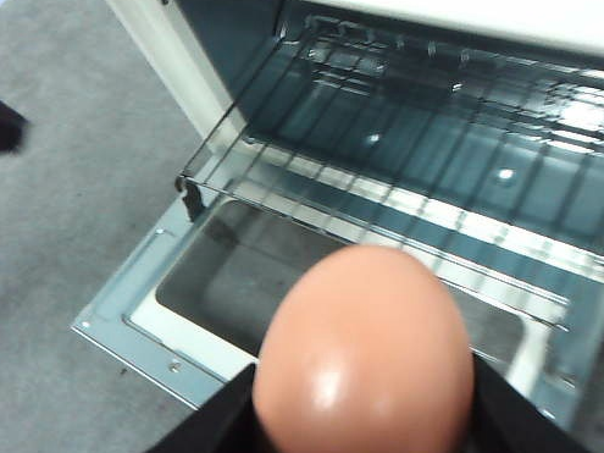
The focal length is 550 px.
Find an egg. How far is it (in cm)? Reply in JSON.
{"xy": [363, 388], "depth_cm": 9.0}
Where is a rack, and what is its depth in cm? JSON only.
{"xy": [481, 160], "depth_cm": 39.0}
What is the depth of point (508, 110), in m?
0.39
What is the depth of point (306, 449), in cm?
9.0
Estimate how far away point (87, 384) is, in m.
0.38
